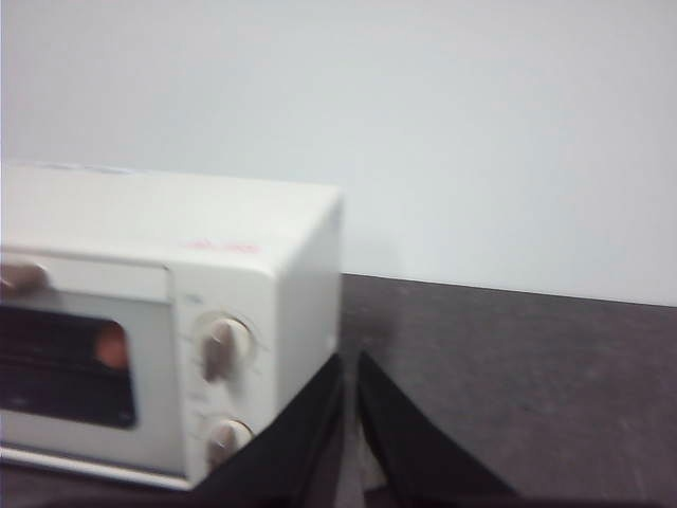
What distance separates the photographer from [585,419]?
18.11 inches

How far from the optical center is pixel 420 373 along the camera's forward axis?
1.694 ft

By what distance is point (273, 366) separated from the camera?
0.283m

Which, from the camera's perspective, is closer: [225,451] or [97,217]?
[225,451]

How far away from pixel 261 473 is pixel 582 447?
44.0cm

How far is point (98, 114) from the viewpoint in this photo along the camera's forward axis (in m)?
0.700

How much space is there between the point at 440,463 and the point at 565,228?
667 millimetres

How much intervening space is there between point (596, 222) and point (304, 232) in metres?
0.502

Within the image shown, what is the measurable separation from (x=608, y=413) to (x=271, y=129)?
20.98 inches

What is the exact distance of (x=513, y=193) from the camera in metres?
0.661

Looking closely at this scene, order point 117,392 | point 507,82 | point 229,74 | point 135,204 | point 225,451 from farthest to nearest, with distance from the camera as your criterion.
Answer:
point 229,74 > point 507,82 > point 135,204 > point 117,392 > point 225,451

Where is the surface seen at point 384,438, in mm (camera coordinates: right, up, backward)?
(6, -31, -80)

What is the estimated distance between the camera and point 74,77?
685 mm

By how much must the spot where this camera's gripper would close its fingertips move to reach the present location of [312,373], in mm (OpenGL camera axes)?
(-29, -68, -263)

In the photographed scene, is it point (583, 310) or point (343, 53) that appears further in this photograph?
point (583, 310)

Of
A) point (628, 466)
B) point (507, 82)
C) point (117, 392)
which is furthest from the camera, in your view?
point (507, 82)

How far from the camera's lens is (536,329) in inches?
24.17

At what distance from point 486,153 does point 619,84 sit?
0.176 metres

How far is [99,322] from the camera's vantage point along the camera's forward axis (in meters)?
0.310

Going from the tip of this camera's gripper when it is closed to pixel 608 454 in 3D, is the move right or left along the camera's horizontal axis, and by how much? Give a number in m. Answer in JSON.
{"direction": "right", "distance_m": 0.228}

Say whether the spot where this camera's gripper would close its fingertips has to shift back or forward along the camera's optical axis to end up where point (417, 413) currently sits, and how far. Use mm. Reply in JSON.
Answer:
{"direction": "back", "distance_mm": 34}

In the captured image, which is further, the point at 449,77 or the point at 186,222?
the point at 449,77

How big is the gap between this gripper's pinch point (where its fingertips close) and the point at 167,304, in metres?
0.191

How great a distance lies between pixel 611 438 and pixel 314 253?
0.329 metres

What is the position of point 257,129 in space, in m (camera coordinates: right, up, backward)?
(-0.127, 0.175, -0.677)

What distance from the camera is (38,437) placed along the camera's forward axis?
34.7 centimetres

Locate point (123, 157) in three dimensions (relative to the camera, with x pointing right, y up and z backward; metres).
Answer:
(-0.336, 0.143, -0.720)
